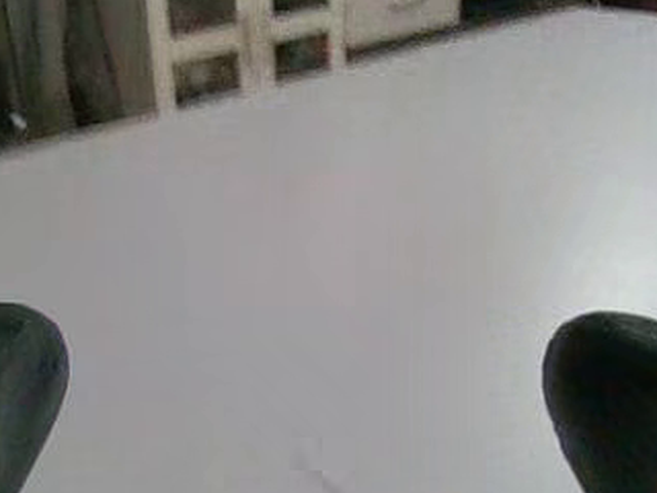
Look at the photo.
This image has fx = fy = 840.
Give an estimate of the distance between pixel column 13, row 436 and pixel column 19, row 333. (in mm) About 11 mm
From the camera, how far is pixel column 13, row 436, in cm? About 8.8 cm
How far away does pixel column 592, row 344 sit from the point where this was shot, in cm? About 9.8 cm
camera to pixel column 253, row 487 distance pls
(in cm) About 28.6 cm
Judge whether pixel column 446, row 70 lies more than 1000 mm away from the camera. No
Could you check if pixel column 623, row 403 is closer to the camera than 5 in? Yes
